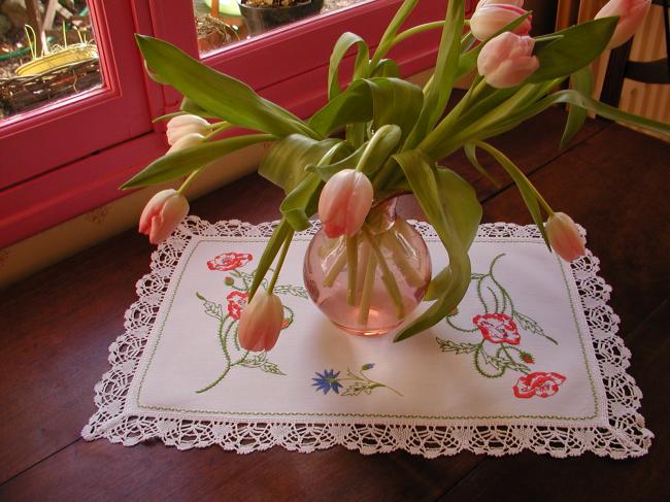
What's the round glass vase at pixel [369, 273]'s width? Report lengths in inches.
Answer: 4.6in
how far is the lace edging at pixel [370, 435] from the round glass vase at pixel [369, 273] in real life
Report lengths in inches.
Answer: 5.8in
What's the physical length of the white embroidered doily? Report lengths in inches.
Answer: 19.3in
